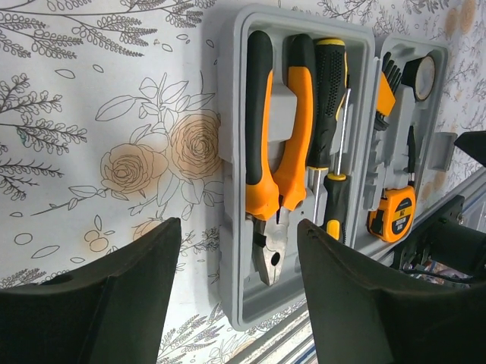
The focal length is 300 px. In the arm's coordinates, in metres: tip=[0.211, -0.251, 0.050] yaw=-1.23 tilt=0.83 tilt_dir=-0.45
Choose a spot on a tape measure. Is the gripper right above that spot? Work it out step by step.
Tape measure: at (389, 223)
Spot straight below the gripper: (197, 199)
Offset right in the image ≈ 0.193 m
Offset up in the image ≈ -0.062 m
Image right, in the arm's axes = (cos(yaw), sin(yaw)) = (cos(-1.23), sin(-1.23)) = (0.334, -0.942)
Image up, in the arm's axes = (-sin(yaw), cos(yaw)) = (0.942, 0.334)
Move = offset right × image right + offset up × image up = 0.193 × (0.334, -0.942) + (-0.062) × (0.942, 0.334) = (0.006, -0.203) m
Goal = tip + move = (0.211, -0.251) + (0.006, -0.203) = (0.217, -0.454) m
Length of the move = √(0.006² + (-0.203)²) = 0.203 m
Lined up (within 0.02 m)? 0.203 ≥ 0.02, so no
